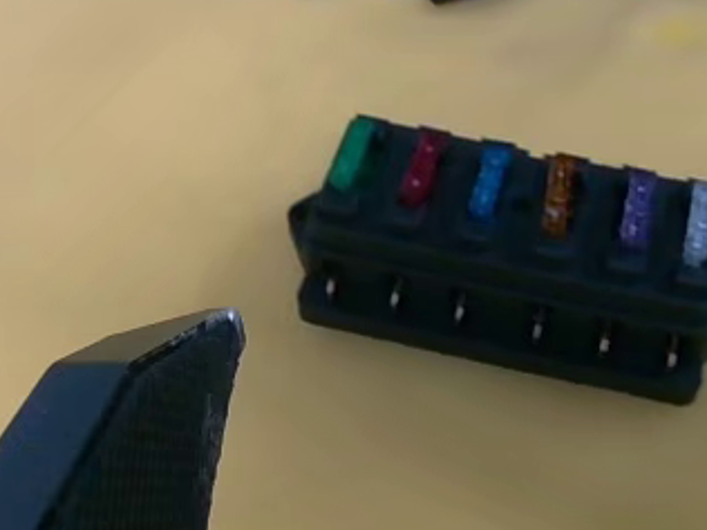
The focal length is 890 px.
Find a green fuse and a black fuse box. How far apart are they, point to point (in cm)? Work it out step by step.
Green fuse: pixel (356, 142), depth ≈ 19.6 cm
Black fuse box: pixel (571, 269), depth ≈ 17.8 cm
Difference in the image plane ≈ 5.3 cm
Depth difference = 19.6 − 17.8 = 1.8 cm
Straight-line distance = √(difference in the image plane² + depth difference²) = √(5.3² + 1.8²) = 5.6 cm
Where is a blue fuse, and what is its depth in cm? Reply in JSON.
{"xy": [495, 157], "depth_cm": 19.2}
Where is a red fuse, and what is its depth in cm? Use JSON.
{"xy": [417, 186], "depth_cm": 18.7}
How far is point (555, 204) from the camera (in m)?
0.184
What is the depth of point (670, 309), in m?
0.174
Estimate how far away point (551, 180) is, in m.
0.188
